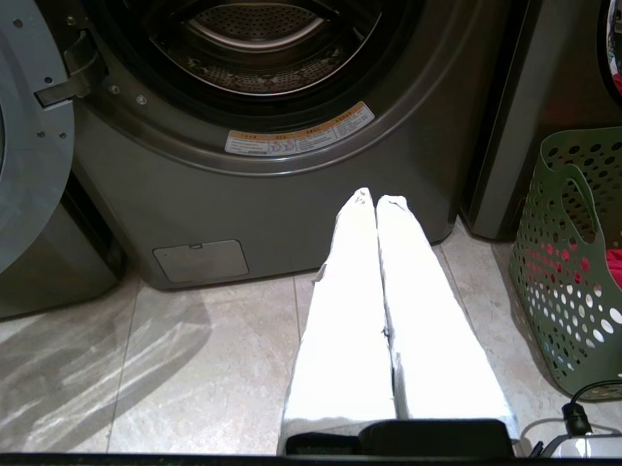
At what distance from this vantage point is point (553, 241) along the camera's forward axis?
24.87 inches

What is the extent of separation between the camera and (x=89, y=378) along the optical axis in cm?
79.5

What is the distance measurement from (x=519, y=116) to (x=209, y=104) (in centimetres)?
50.2

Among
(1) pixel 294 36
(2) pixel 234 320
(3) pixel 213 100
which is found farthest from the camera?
(1) pixel 294 36

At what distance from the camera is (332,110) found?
674 millimetres

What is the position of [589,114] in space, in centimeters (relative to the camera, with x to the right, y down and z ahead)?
(45.9, -19.5, 67.0)

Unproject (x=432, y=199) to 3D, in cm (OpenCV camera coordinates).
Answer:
(23.6, -6.5, 81.2)

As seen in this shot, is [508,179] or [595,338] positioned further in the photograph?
[508,179]

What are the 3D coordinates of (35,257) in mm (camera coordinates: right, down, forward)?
(-488, 44, 779)

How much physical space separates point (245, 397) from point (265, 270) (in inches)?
9.78

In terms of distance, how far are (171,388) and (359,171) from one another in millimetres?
511

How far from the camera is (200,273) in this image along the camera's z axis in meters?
0.853

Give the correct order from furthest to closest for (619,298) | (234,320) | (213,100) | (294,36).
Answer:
(294,36) > (234,320) > (213,100) > (619,298)

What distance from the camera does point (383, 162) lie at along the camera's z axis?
0.720 metres

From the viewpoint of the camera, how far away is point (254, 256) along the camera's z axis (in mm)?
838

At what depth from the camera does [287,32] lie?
3.434 ft

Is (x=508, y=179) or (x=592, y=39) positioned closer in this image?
(x=592, y=39)

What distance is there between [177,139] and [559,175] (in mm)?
567

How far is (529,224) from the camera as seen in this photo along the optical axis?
71.8 cm

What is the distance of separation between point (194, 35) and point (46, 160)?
612 millimetres

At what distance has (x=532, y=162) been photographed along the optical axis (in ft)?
2.448

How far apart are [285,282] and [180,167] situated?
1.129ft
